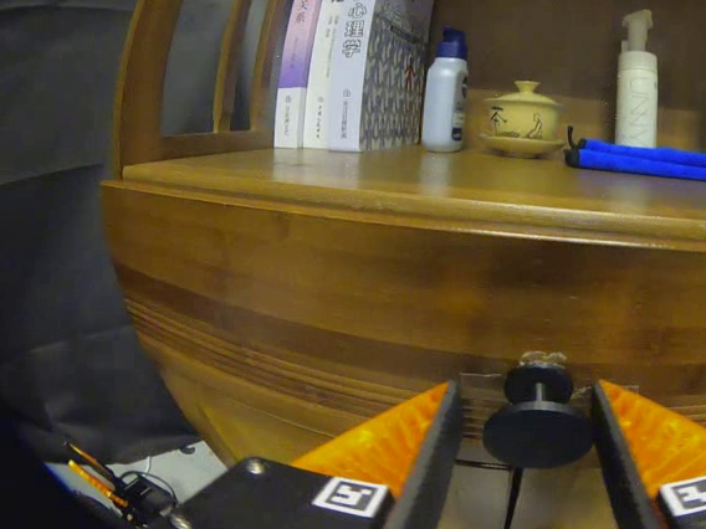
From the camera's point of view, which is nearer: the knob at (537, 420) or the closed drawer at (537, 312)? the knob
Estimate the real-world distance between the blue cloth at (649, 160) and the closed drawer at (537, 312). ~22 centimeters
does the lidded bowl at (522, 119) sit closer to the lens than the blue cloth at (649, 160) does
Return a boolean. false
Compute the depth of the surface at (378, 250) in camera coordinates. ~16 centimeters
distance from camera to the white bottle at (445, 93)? ~34 centimeters
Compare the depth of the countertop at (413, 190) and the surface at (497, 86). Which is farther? the surface at (497, 86)
